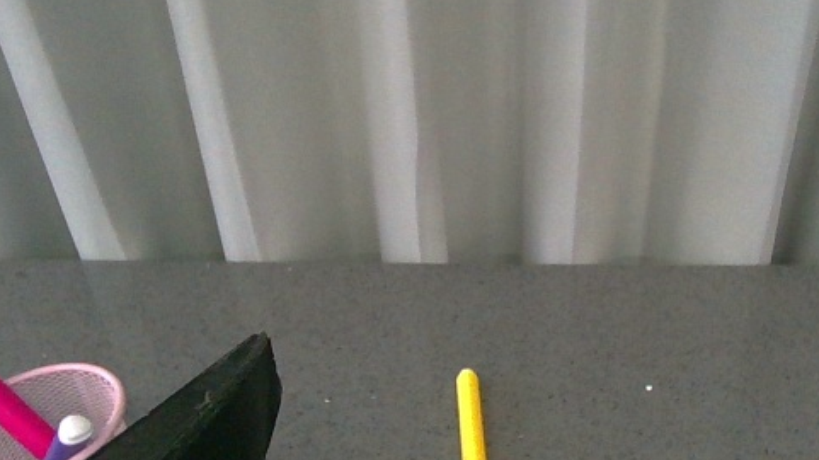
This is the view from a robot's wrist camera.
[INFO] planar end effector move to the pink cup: 26.4 centimetres to the left / 23.3 centimetres down
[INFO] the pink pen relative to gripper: 27.3 centimetres to the left / 21.1 centimetres down / 18.5 centimetres forward
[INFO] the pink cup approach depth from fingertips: 18.0 centimetres
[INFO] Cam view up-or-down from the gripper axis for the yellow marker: Down
